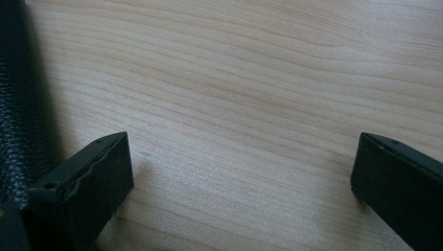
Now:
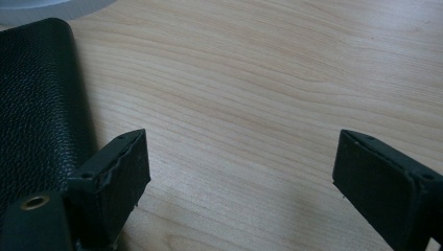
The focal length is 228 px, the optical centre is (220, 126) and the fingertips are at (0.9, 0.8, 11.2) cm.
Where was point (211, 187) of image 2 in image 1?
[207, 184]
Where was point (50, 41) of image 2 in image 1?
out of view
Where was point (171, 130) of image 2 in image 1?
[154, 113]
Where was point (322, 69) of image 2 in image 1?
[336, 31]
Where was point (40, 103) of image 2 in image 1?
out of view
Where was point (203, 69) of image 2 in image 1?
[190, 36]
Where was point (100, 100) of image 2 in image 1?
[63, 80]
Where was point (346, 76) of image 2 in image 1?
[366, 38]
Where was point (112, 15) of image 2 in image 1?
out of view
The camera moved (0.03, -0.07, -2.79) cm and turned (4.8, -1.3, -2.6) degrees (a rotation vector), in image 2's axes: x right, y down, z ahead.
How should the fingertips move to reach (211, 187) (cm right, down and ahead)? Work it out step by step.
Same point in image 1: (207, 184)
Lens distortion: small
Corrected for the turn = (207, 184) rotated by (-4.8, 1.3, 2.6) degrees = (209, 204)
Parallax in y = 204 - 187 = 17 px
Pixels from centre = 204 - 126 = 78 px
Depth = (focal length * move down - pixels from centre * move ahead) / parallax = (228 * (-0.07) - 78 * (-2.79)) / 17 = (-15.96 - (-217.62)) / 17 = 201.66 / 17 = 11.9 cm
Right of the camera = (x - centre x) * depth / focal length = (211 - 220) * 11.9 / 228 = -0.5 cm
Down from the camera = (y - centre y) * depth / focal length = (187 - 126) * 11.9 / 228 = 3.2 cm
From the fingertips = (right, down, depth) - fingertips = (-0.5, 3.2, 11.9) - (0.9, 0.8, 11.2) = (-1.4, 2.4, 0.7) cm
Between the fingers? no
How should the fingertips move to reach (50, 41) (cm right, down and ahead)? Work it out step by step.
Same point in image 1: out of view, so can't triangulate
Depth by eye ≈ 15.7 cm
Right of the camera ≈ -11.9 cm
Down from the camera ≈ -5.9 cm
From the fingertips = (right, down, depth) - fingertips = (-11.9, -5.9, 15.7) - (0.9, 0.8, 11.2) = (-12.8, -6.7, 4.5) cm
Between the fingers? no
